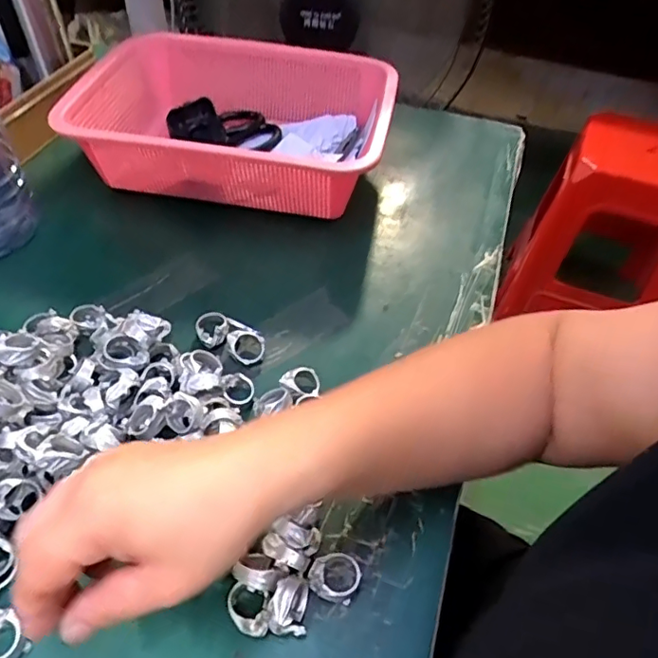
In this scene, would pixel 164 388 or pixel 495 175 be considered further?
pixel 495 175

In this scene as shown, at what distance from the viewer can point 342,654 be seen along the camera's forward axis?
11.65 inches

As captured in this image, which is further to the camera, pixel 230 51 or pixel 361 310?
pixel 230 51

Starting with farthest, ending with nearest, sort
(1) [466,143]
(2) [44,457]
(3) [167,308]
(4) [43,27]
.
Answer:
(1) [466,143]
(4) [43,27]
(3) [167,308]
(2) [44,457]

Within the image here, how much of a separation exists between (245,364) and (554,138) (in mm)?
1755

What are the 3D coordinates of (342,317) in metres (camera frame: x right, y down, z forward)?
(0.011, -0.010, 0.452)

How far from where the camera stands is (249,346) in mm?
429

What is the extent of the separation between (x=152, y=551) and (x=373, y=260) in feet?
1.14

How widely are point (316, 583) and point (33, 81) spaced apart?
0.59 metres

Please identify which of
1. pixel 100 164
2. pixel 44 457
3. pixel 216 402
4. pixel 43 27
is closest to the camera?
pixel 44 457

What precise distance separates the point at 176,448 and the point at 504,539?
0.34 m

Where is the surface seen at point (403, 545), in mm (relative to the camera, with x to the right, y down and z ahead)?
(45, 132, 335)

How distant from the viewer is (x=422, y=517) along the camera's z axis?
13.69 inches

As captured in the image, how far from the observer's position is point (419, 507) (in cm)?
35.1

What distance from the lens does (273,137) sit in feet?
1.90

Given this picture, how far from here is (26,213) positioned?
1.633 feet

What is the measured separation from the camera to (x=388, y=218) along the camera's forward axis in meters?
0.54

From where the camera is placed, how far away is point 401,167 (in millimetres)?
602

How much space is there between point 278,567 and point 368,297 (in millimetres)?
248

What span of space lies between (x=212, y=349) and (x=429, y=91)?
5.340 ft

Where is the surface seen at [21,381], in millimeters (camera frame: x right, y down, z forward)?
(-198, 34, 354)

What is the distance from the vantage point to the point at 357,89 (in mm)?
590
